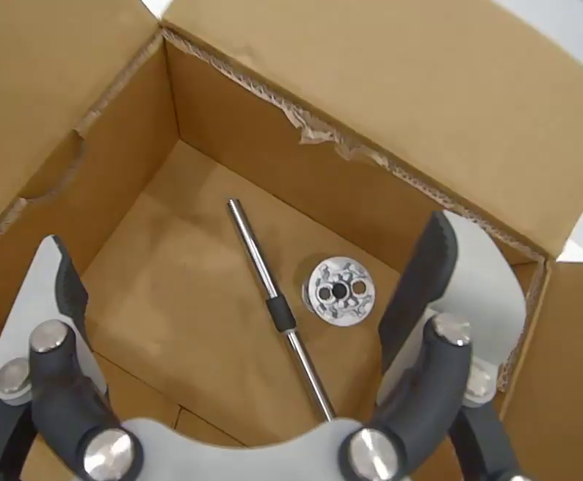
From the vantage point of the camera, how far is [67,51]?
0.178 metres

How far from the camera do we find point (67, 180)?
0.699 ft

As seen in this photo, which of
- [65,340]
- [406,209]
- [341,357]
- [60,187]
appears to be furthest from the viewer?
[341,357]

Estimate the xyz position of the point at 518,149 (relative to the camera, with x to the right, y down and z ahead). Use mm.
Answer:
(148, -57, 237)

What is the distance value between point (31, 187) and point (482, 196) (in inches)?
10.89

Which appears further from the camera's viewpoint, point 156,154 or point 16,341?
point 156,154

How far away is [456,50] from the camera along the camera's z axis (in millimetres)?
230

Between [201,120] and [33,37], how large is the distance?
14.6 cm

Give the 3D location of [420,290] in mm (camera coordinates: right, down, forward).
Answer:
(31, 13, 93)

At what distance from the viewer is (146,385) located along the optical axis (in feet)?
1.023

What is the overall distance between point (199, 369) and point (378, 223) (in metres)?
0.204

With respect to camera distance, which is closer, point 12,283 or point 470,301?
point 470,301

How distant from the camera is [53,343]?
7.2cm

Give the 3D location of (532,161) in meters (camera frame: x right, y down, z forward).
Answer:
(0.157, -0.049, 0.238)

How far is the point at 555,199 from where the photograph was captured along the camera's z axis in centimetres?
24.1

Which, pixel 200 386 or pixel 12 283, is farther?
pixel 200 386

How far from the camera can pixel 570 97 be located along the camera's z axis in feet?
0.784

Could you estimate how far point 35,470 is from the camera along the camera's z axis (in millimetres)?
158

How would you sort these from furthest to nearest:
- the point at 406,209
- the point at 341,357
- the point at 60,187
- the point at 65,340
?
1. the point at 341,357
2. the point at 406,209
3. the point at 60,187
4. the point at 65,340

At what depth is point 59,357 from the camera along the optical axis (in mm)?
70

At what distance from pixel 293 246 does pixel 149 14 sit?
0.788 ft

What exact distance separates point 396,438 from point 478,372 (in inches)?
1.26

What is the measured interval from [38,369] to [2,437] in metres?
0.017
